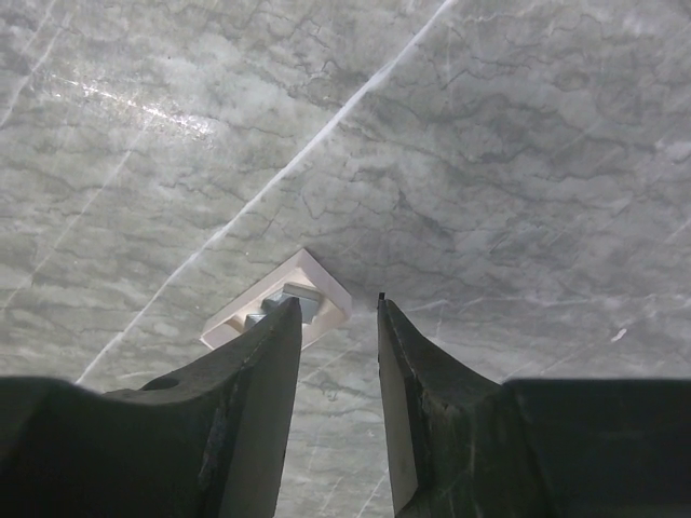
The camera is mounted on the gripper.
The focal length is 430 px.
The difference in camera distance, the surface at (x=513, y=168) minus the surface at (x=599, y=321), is -3.5 cm.
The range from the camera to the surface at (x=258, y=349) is 9.7 cm.
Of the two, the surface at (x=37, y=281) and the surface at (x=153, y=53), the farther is the surface at (x=37, y=281).
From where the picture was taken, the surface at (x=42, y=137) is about 13.9 cm away.
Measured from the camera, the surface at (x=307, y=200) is 15.2 cm away.
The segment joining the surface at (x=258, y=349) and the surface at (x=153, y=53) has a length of 9.6 cm.
